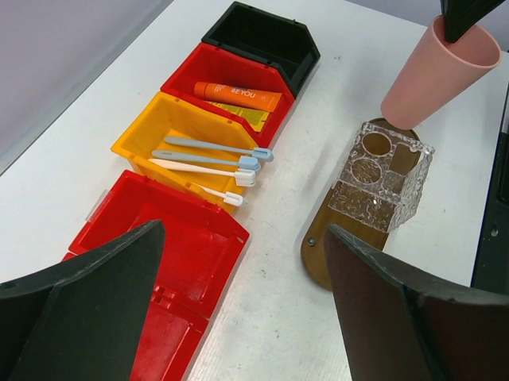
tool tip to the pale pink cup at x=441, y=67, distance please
Approximately 0.334 meters

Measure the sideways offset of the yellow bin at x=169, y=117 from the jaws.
Left by 0.134 meters

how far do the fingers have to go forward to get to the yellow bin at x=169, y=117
Approximately 0.328 meters

